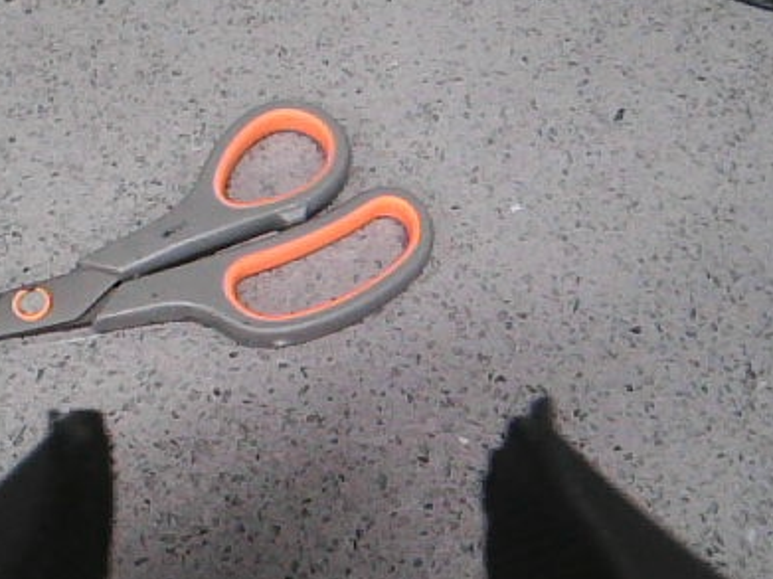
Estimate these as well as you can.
**Tell me how far the end effector's fingertips are from the scissors at pixel column 169, row 261.
(1) 94mm
(2) 177mm
(3) 627mm
(4) 333mm**
2

